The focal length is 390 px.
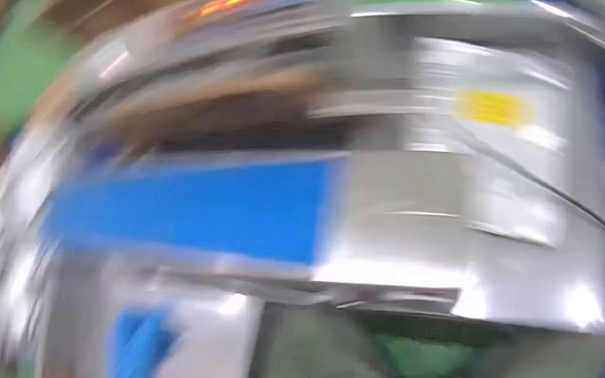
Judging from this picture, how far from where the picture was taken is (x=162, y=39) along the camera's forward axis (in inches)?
19.45

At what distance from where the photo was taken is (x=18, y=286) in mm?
743

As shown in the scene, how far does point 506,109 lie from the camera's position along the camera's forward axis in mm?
533

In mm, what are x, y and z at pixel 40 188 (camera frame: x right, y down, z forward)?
(-631, -34, 778)

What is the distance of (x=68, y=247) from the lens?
2.368 ft

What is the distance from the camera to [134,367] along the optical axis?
0.35 metres

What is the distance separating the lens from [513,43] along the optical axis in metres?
0.54

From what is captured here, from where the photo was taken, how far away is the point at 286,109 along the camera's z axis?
18.69 inches

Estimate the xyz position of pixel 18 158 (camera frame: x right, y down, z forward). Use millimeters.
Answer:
(-799, -130, 874)

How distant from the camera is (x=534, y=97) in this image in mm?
533

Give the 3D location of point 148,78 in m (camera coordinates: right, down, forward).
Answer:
(-0.220, -0.167, 0.511)

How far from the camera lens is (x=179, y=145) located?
75.1 centimetres
